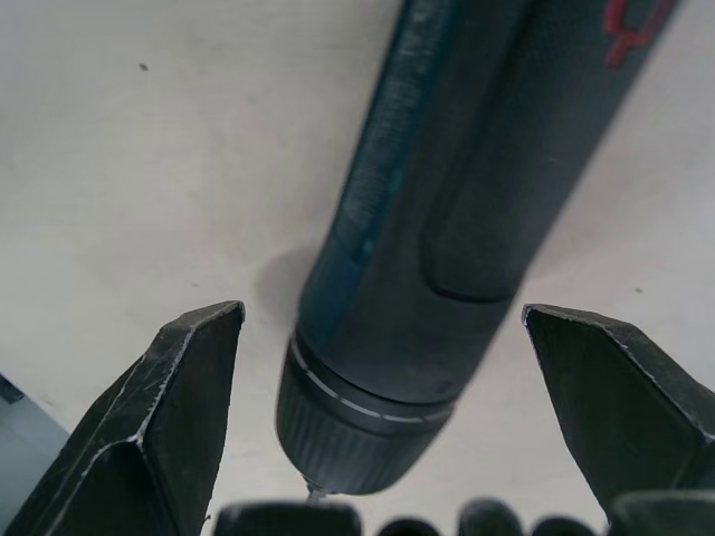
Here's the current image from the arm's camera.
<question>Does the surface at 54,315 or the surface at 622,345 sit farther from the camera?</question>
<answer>The surface at 54,315.</answer>
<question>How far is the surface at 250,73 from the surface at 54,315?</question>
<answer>9.1 cm.</answer>
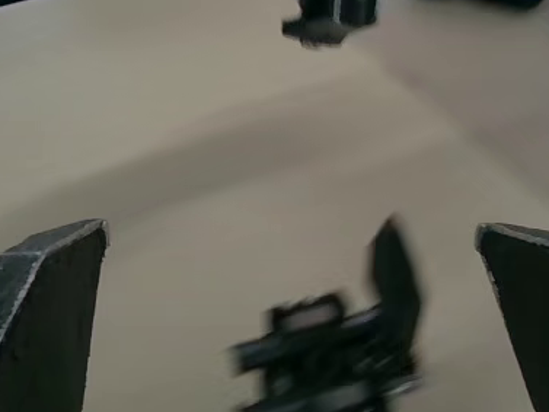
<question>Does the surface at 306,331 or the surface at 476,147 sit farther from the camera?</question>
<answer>The surface at 476,147.</answer>
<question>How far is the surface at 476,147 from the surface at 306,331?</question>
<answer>23.8 cm.</answer>
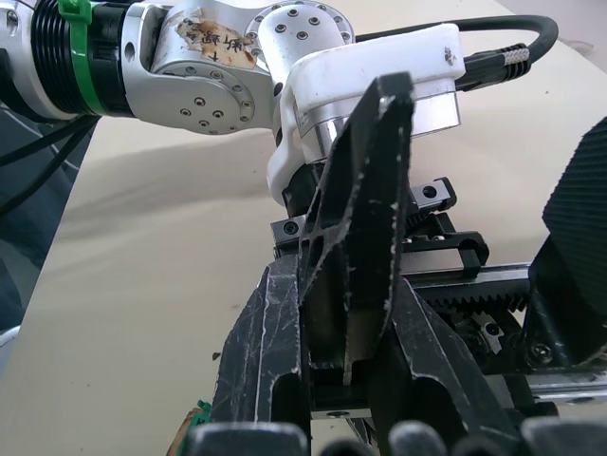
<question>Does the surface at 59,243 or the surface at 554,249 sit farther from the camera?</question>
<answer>The surface at 59,243.</answer>
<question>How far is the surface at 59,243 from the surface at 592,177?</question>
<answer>26.8 cm.</answer>
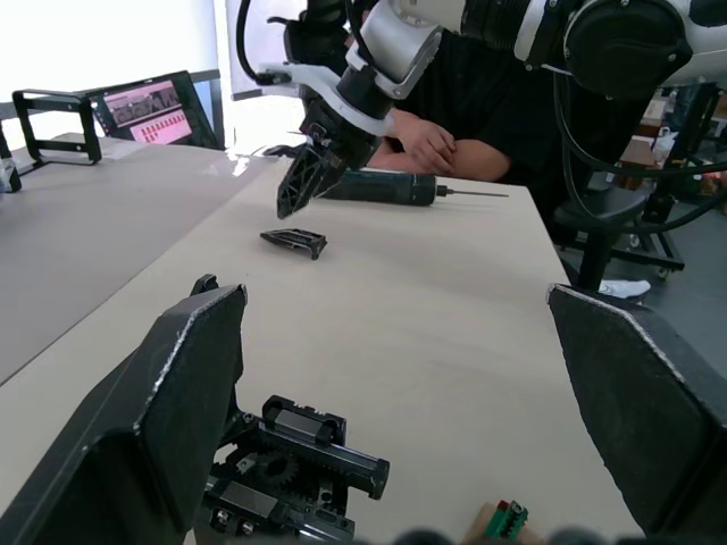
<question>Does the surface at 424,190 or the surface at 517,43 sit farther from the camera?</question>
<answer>The surface at 424,190.</answer>
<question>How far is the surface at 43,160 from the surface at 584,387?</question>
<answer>76.6 cm.</answer>
